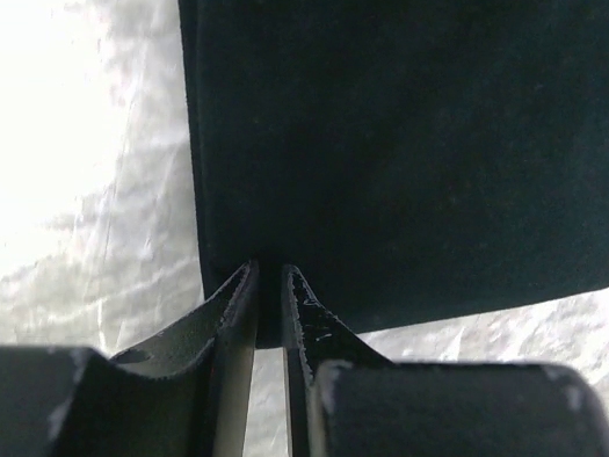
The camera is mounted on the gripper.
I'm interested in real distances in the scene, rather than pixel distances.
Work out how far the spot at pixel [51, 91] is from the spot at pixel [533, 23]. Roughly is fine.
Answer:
about 15 centimetres
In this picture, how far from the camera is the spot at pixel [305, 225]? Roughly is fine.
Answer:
about 16 centimetres
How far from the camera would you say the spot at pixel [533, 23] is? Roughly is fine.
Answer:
about 15 centimetres
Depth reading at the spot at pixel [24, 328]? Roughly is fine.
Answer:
about 14 centimetres
